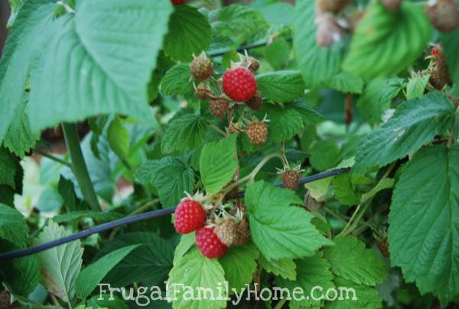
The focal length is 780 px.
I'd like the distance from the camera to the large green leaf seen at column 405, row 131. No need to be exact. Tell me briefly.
It's 43 centimetres away.
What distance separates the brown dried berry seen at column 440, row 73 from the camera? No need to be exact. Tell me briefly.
41 centimetres, roughly.
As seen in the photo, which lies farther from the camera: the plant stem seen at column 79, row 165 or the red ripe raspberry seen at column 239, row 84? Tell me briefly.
The plant stem is more distant.
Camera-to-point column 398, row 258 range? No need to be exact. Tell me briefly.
Roughly 42 centimetres from the viewpoint.
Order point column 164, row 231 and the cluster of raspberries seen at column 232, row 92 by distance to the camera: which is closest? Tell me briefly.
The cluster of raspberries seen at column 232, row 92, by the look of it.
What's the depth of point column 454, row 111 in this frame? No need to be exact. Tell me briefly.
The depth is 43 centimetres.
